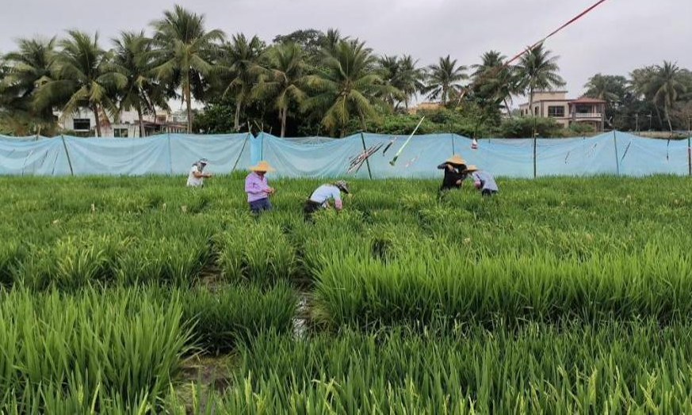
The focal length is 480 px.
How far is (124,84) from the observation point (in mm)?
28750

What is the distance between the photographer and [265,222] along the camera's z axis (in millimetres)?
5500

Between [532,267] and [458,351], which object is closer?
[458,351]

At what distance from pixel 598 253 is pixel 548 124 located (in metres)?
39.5

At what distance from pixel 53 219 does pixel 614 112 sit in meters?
74.6

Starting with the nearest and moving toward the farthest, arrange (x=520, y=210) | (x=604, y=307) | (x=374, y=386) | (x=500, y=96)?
(x=374, y=386) → (x=604, y=307) → (x=520, y=210) → (x=500, y=96)

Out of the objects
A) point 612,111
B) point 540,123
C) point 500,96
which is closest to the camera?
point 540,123

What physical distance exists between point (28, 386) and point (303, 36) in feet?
149

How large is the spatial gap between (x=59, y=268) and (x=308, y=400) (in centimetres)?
284

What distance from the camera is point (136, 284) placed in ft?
9.34

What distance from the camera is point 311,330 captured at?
2.86 meters

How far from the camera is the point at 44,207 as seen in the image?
23.1 ft

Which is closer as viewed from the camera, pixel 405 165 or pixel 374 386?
pixel 374 386

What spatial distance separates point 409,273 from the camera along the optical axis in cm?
283

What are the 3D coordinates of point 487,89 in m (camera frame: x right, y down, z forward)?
(13.68, -11.43, 46.16)

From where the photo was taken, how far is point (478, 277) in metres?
2.80

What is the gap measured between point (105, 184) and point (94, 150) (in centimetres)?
505

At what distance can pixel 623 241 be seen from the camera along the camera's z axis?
3998 mm

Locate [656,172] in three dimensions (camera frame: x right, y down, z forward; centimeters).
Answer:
(910, -103, 1402)

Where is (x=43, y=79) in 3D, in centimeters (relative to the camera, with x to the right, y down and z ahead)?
(-1906, -808, 3022)

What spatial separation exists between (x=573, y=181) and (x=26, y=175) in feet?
46.2

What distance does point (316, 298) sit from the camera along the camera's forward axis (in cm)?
320
